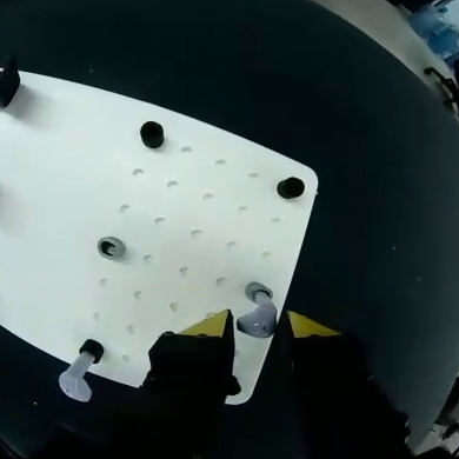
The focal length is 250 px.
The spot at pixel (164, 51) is 0 millimetres above the table.
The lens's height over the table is 137 millimetres.
